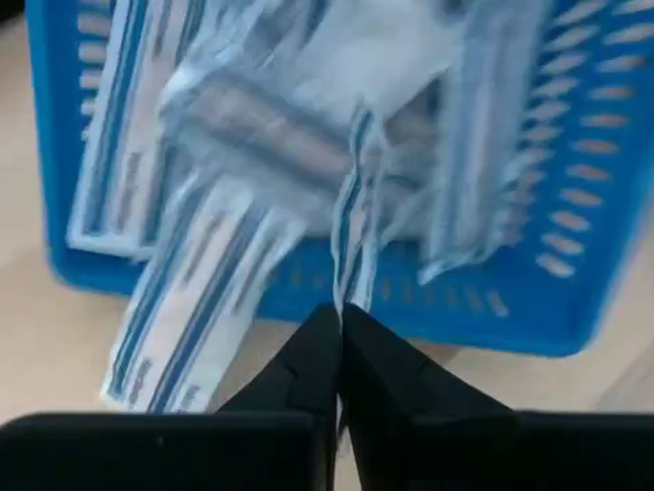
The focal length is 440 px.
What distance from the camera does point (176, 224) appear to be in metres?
0.125

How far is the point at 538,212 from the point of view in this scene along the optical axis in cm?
13.9

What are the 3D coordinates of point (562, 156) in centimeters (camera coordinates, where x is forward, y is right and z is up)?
(13.2, 6.8, 2.6)

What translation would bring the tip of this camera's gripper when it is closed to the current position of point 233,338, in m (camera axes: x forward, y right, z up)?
(0.018, -0.030, -0.007)

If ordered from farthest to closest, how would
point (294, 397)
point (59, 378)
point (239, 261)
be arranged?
point (59, 378), point (239, 261), point (294, 397)

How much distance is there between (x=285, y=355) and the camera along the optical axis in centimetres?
7.6

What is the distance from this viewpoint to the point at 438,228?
139mm

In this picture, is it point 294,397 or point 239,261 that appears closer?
point 294,397

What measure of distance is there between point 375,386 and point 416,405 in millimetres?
12

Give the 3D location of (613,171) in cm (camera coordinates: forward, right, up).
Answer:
(12.0, 7.5, 2.0)

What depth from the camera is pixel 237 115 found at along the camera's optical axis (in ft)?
0.405

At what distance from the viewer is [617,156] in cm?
11.9

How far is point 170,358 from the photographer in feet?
0.420

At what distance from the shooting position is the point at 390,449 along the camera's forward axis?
66 millimetres

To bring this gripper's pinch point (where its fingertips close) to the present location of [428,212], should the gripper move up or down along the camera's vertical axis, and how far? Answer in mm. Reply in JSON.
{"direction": "up", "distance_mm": 30}

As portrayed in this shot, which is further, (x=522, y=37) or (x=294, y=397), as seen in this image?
(x=522, y=37)

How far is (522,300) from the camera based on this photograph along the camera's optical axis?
138 millimetres

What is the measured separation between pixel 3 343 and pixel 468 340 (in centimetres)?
15.9

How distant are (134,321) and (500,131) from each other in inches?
4.84

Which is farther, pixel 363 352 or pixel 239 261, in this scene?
pixel 239 261

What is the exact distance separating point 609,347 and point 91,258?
182 mm

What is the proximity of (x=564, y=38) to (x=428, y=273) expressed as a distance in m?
0.075

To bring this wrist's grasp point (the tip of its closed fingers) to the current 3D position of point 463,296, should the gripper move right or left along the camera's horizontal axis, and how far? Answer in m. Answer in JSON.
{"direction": "right", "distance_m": 0.039}

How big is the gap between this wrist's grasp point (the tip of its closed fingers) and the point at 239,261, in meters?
0.035

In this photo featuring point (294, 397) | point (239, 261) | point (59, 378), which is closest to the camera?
point (294, 397)

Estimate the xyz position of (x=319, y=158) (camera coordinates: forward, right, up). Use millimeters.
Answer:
(130, -2, 25)

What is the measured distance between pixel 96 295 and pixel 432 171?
12.6 centimetres
